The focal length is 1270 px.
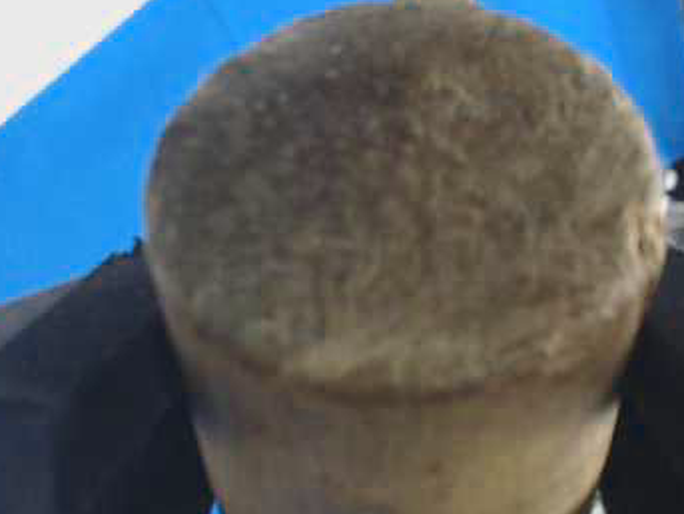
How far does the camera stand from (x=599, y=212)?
92mm

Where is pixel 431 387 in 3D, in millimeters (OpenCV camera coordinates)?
(6, 9, 85)

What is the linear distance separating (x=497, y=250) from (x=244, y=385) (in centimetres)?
2.0

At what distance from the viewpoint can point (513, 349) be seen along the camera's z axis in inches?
3.37

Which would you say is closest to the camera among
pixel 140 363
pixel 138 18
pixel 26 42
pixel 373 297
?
pixel 373 297

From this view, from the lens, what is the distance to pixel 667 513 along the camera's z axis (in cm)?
12.1

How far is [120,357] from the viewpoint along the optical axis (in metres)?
0.115

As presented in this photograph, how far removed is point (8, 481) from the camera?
0.092m

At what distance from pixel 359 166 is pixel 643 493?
0.054 meters

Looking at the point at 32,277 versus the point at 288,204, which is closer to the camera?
the point at 288,204

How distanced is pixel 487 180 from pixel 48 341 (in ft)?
0.139

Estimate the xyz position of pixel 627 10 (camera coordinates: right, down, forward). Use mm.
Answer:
(151, -131, 663)

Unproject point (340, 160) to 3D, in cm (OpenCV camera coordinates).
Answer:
(0.0, -0.7, 9.4)

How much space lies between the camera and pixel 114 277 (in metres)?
0.130

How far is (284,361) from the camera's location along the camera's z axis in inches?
3.42

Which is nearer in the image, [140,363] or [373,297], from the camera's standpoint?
[373,297]

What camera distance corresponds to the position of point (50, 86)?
34.0 centimetres

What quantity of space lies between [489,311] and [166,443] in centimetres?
5.5

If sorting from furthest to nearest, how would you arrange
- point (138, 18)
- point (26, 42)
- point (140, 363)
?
1. point (138, 18)
2. point (26, 42)
3. point (140, 363)

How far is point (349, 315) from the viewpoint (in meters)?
0.087

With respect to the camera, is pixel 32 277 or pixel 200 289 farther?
pixel 32 277

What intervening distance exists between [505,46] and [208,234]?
0.029 meters
